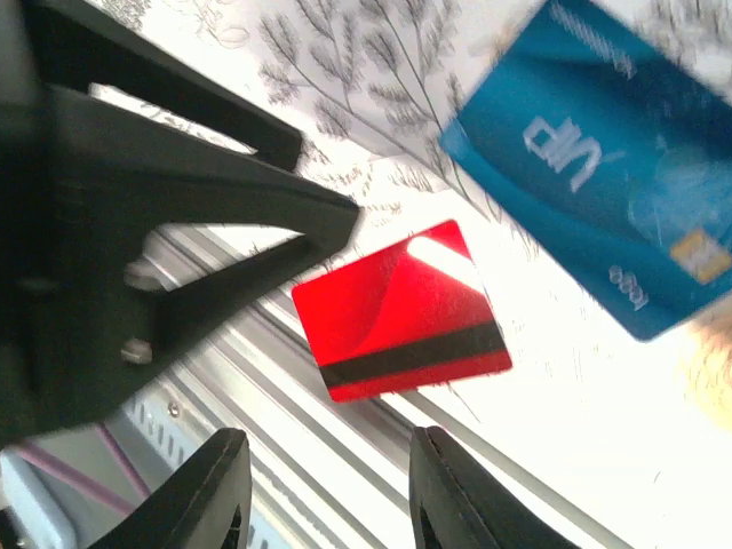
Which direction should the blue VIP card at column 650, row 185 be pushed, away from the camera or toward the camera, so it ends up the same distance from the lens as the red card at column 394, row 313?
away from the camera
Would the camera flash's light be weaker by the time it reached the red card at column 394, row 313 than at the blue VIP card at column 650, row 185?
yes
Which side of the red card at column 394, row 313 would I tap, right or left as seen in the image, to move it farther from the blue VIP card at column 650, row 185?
right
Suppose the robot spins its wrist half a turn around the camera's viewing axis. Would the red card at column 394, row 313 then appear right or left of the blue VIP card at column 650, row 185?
right
